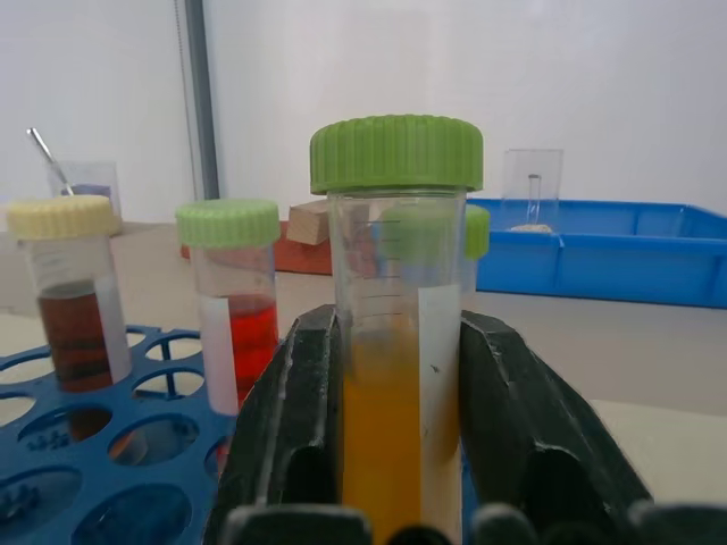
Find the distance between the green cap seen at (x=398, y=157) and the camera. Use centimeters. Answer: 7.3 cm
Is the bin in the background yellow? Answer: No, it's blue.
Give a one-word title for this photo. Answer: Tubes
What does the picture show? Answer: A black gripper holds a clear, green-capped tube of orange liquid beside a blue rack with other capped tubes.
